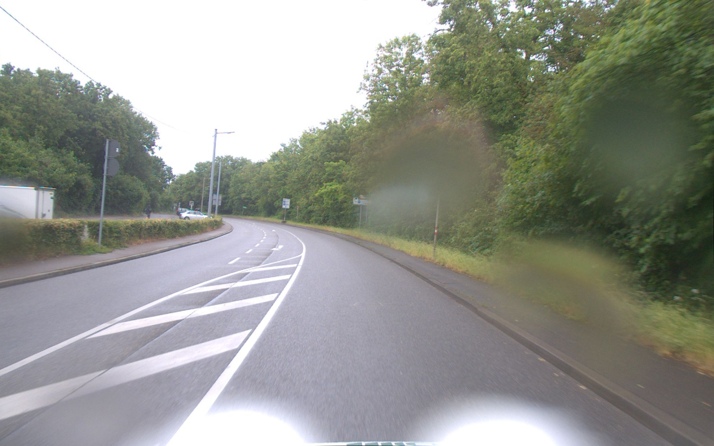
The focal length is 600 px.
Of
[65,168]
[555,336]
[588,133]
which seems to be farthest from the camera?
[65,168]

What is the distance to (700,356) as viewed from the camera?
248 inches

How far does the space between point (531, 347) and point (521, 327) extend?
27.5 inches

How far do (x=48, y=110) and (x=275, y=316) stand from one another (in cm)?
6435

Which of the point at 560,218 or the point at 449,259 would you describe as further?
the point at 449,259

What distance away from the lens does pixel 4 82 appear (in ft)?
226

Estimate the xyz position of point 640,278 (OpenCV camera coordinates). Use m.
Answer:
(5.62, 1.14, 12.16)

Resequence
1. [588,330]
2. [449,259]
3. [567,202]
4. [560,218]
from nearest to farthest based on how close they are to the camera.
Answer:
[588,330], [567,202], [560,218], [449,259]

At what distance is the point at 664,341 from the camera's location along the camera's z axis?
22.8 feet

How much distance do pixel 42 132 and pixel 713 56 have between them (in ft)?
234

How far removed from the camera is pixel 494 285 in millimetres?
13362

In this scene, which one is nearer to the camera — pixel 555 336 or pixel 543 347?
pixel 543 347

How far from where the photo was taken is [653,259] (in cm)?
1065

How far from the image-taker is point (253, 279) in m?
15.2

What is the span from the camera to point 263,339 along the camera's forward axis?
25.0 ft

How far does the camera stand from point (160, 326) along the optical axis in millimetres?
8358

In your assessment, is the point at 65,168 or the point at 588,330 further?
the point at 65,168

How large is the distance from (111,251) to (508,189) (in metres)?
13.4

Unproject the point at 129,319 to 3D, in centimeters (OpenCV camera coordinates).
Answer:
(-342, 140, 882)

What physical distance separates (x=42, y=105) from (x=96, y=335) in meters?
64.9

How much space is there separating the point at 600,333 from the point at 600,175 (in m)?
5.74

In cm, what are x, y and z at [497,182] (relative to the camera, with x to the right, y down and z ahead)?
(599, -158, 2670)

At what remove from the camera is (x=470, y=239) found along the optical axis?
22.5 m
